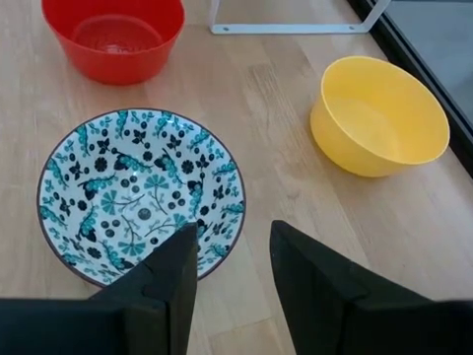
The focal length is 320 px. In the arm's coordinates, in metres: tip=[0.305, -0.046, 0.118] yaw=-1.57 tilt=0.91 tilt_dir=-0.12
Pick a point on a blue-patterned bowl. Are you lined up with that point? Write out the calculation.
Blue-patterned bowl: pixel (139, 192)
Where the gripper would land if lowered straight down: (189, 302)
Gap right in the picture ≈ -0.039 m
Gap up in the picture ≈ 0.072 m
Picture right, in the arm's axes = (cos(yaw), sin(yaw)) = (cos(-1.57), sin(-1.57)) = (0.001, -1.000)
Picture up, in the arm's axes = (-sin(yaw), cos(yaw)) = (1.000, 0.001)
Move = gap right * picture right + gap up * picture up = -0.039 * (0.001, -1.000) + 0.072 * (1.000, 0.001) = (0.072, 0.039) m
New position = tip + move = (0.305, -0.046) + (0.072, 0.039) = (0.377, -0.007) m
Length of the move = sqrt(0.072^2 + 0.039^2) = 0.082 m
Lined up (within 0.02 m)? 0.082 >= 0.02, so no
